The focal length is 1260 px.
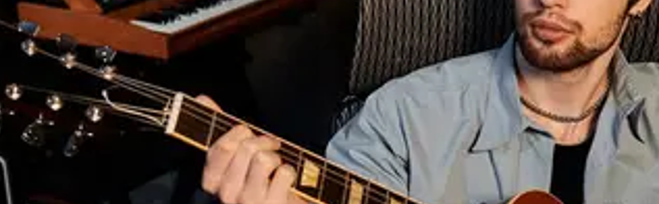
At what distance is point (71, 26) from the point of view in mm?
2506

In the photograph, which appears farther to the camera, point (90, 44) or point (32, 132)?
point (90, 44)

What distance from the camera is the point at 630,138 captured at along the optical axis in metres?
1.69

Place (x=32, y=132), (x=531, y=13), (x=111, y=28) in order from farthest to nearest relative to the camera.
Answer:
(x=111, y=28) → (x=531, y=13) → (x=32, y=132)

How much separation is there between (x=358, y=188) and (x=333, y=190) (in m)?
0.04

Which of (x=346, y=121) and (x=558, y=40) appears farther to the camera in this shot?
(x=346, y=121)

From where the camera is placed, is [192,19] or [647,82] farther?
[192,19]

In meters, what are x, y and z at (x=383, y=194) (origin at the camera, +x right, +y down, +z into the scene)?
(0.06, 0.10, 1.40)

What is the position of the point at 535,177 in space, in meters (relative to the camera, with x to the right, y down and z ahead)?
(0.27, 0.10, 1.67)

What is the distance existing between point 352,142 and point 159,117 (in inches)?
18.5

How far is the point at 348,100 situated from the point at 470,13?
23 cm

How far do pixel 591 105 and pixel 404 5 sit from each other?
1.09ft

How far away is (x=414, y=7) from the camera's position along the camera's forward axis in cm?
188

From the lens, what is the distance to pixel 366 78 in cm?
189

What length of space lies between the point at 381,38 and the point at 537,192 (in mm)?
458

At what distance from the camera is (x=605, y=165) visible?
5.47 ft

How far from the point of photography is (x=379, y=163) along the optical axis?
161 centimetres

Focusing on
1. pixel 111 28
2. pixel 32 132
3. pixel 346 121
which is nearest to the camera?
pixel 32 132

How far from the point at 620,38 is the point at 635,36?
3.9 inches

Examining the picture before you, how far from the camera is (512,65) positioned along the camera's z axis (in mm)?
1680

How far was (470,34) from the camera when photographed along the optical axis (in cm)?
190

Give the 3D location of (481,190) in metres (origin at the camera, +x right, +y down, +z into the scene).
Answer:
(0.20, 0.12, 1.66)

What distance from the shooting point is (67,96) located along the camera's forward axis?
119 cm
